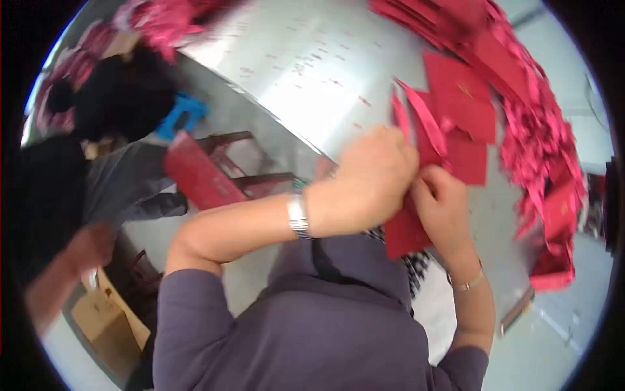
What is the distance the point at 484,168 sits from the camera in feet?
0.76

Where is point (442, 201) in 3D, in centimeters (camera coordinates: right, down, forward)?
(14.1, -0.5, 18.9)

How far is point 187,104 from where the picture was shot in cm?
82.0

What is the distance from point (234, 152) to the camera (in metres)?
0.92

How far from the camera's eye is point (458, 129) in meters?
0.22

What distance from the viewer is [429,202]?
19.7cm

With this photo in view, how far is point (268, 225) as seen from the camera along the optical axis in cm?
19.6

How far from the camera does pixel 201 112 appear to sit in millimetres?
867

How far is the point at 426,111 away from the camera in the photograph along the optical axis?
0.21 m

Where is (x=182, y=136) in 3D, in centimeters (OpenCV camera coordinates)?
(-42.9, -22.3, 51.0)

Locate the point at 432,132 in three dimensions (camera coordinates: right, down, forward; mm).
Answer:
(153, -95, 216)

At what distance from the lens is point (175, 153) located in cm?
51.9
